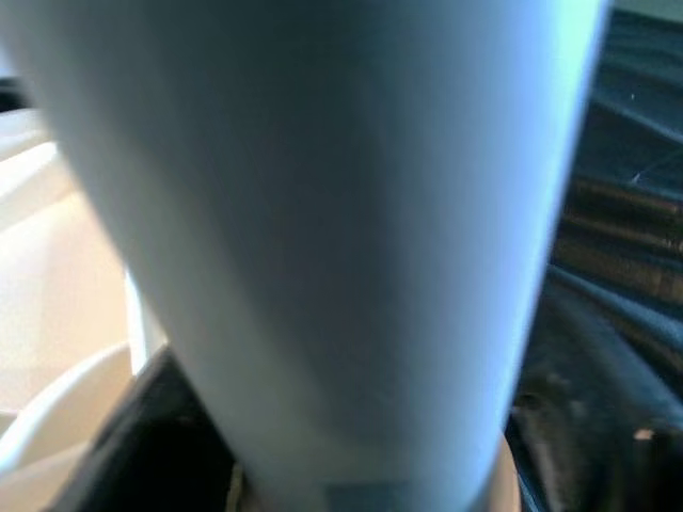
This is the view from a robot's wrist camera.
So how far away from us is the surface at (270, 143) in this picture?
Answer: Its depth is about 1.7 in.
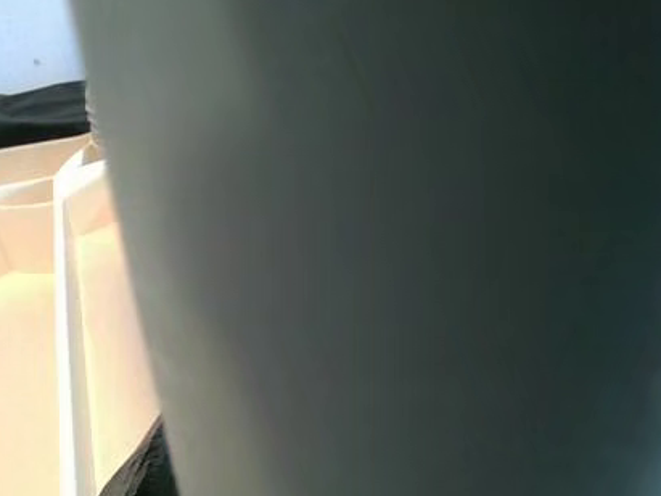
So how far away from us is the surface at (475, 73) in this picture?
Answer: Its depth is about 1.7 in.
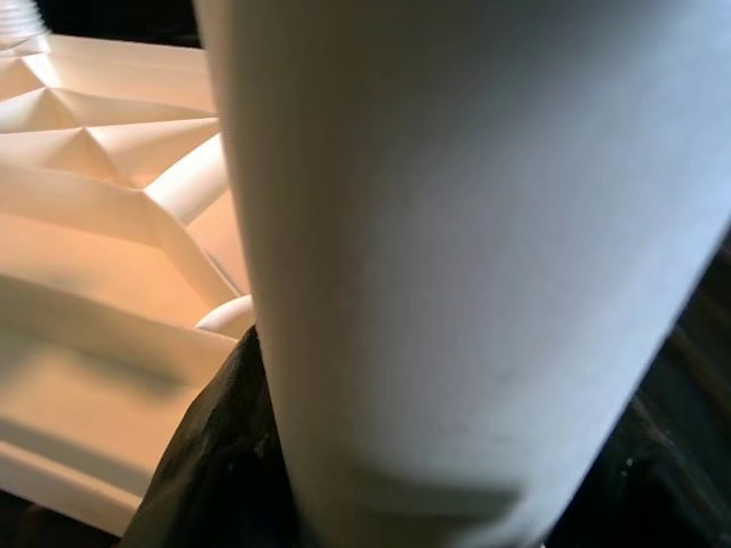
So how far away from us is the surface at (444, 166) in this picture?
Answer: Its depth is about 1.7 in.
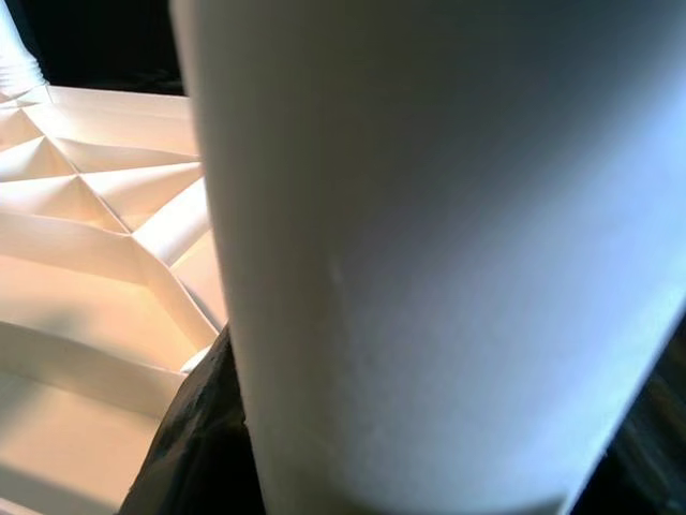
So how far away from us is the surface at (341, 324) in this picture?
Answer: Its depth is about 2.0 in.
